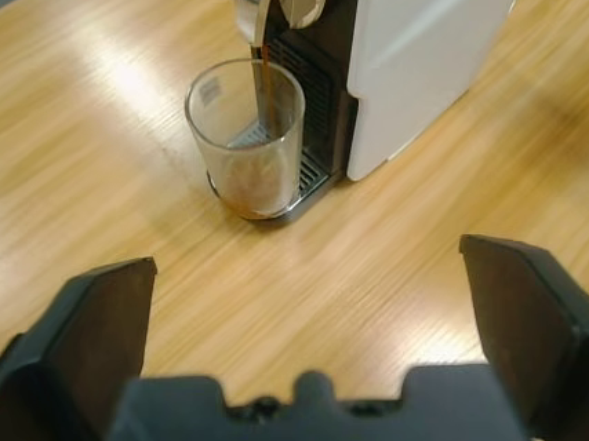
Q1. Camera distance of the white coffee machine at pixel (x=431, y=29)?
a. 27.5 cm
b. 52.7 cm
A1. a

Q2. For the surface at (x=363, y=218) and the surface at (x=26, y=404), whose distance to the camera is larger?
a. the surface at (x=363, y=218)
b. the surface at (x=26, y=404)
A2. a

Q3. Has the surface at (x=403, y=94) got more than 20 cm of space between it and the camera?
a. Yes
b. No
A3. a

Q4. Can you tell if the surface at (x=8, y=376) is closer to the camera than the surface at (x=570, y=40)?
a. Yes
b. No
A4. a

